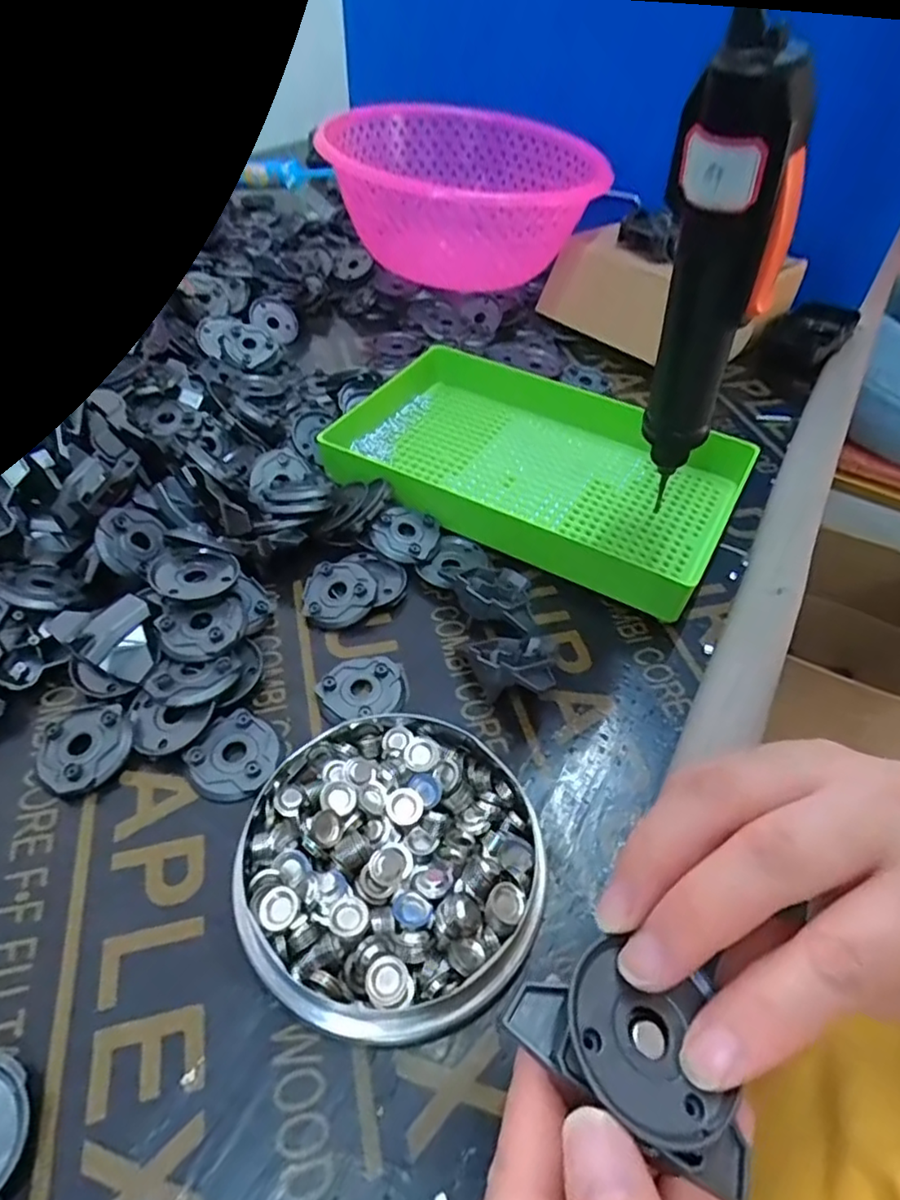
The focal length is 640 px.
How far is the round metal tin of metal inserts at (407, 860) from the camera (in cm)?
25.4
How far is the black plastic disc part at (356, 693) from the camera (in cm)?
31.5
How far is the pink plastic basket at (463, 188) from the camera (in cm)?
61.6
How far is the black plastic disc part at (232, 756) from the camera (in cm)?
28.7
